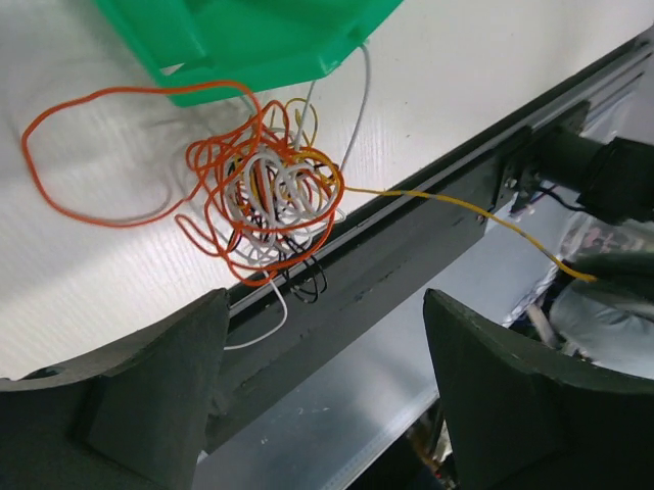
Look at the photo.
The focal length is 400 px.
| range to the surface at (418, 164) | 349 mm. |
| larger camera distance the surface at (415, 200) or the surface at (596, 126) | The surface at (596, 126). |
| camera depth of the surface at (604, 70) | 534 mm. |
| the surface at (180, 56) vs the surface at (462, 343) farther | The surface at (180, 56). |
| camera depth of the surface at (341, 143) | 274 mm. |
